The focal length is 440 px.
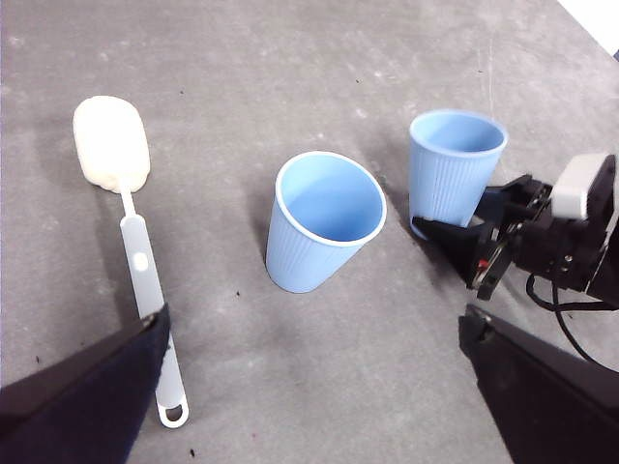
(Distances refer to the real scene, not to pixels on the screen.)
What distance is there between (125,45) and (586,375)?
20.95 inches

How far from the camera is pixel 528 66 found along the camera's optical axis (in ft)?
2.387

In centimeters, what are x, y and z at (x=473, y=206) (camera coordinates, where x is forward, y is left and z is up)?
(41.7, -14.8, 2.5)

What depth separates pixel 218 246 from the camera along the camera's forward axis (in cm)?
38.8

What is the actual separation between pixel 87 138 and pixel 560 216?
1.238 feet

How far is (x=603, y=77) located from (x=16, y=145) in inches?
35.17

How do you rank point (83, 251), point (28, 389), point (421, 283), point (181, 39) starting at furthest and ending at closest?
point (181, 39) > point (421, 283) > point (83, 251) > point (28, 389)

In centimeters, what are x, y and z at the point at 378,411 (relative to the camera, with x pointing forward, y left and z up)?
(35.1, -4.9, -14.3)

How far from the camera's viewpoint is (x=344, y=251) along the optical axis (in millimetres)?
308

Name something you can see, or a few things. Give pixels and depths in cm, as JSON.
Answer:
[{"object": "held cup", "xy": [455, 159], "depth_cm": 36.7}, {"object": "brush", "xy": [136, 262], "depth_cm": 33.8}]

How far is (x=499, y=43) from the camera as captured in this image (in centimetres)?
73.9

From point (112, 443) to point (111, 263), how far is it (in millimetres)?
278

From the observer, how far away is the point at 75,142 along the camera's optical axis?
14.43 inches

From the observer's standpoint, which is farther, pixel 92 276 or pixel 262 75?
pixel 262 75

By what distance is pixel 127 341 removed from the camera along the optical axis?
106mm

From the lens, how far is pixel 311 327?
14.66 inches

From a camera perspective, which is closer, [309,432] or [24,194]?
[309,432]

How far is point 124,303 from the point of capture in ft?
1.109
